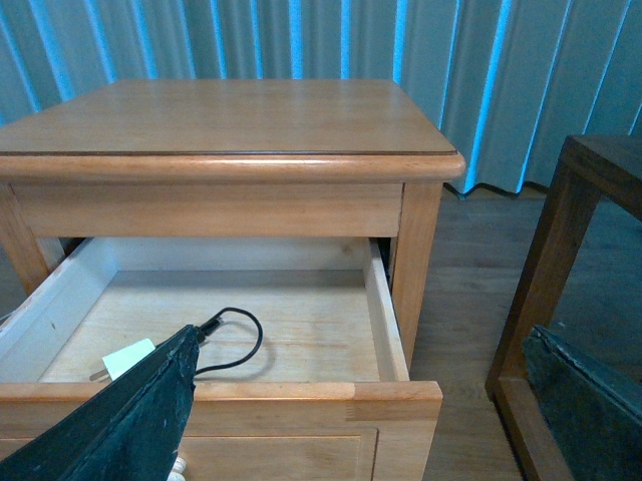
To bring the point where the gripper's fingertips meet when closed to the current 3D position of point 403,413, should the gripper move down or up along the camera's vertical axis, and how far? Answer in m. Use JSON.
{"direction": "down", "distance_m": 0.087}

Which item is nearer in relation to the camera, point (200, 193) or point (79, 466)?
point (79, 466)

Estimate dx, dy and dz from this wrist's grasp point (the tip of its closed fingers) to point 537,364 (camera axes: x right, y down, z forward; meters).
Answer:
(0.044, 0.006, -0.005)

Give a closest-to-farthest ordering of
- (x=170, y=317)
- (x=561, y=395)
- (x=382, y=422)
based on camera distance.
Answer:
1. (x=561, y=395)
2. (x=382, y=422)
3. (x=170, y=317)

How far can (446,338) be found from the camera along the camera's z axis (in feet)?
2.914

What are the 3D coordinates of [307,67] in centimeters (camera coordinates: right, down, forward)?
(-4.8, -60.0, 134.3)

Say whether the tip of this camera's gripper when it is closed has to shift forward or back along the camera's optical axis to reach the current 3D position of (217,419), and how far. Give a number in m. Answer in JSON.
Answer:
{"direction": "forward", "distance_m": 0.162}

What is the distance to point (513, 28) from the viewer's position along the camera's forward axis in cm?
132.7

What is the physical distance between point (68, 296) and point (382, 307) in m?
0.342

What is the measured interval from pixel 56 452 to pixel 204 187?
33.7cm

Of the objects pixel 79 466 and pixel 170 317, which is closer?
pixel 79 466

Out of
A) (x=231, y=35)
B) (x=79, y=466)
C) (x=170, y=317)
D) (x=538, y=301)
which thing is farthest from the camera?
(x=231, y=35)

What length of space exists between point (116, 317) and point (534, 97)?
4.931 ft

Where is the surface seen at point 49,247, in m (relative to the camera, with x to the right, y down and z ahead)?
(-0.293, 0.002, 0.426)

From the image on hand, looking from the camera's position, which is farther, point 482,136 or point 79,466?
point 482,136

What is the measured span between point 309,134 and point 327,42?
3.440 ft

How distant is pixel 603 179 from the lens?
0.432 meters

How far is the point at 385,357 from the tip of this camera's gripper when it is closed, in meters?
0.276

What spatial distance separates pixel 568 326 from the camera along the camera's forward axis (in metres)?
0.946

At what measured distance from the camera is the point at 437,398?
252mm

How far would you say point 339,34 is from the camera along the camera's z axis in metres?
1.284

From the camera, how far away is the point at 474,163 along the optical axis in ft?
5.213

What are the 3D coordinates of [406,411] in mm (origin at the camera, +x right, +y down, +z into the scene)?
(55, 108, 258)

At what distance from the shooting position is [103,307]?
485 millimetres

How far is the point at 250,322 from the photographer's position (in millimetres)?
469

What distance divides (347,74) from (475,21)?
453 millimetres

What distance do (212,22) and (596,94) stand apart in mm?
1314
